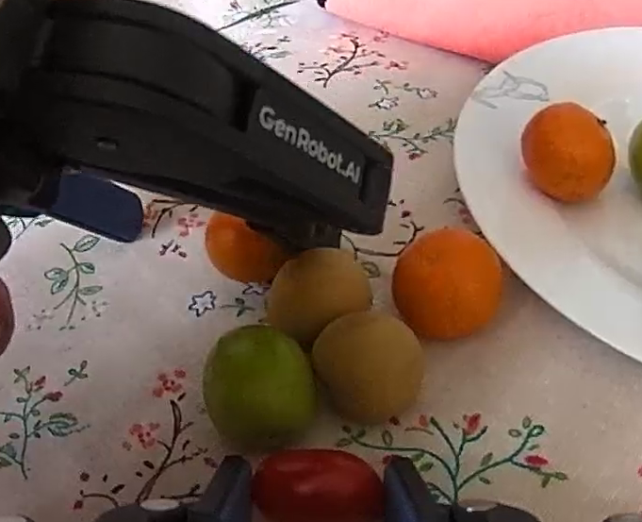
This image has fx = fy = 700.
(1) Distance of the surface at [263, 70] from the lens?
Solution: 119 millimetres.
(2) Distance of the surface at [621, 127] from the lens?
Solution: 254 millimetres.
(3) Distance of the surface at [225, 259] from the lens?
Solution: 218 millimetres.
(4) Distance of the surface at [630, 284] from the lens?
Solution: 194 millimetres.
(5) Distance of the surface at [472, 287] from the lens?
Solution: 188 millimetres.
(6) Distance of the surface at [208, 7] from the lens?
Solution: 390 millimetres.
